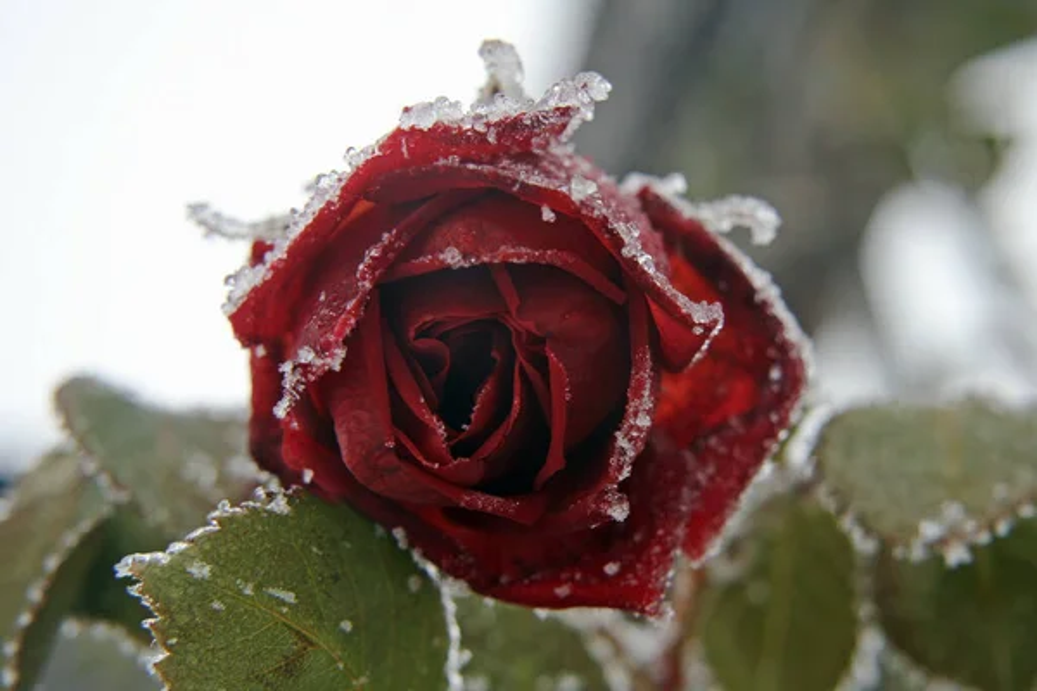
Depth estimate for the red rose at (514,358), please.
0.144 m
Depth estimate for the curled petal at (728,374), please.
0.160 m
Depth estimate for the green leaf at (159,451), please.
0.201 m
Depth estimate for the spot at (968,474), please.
0.193 m
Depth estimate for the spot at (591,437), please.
0.146 m
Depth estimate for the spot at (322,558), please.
0.147 m
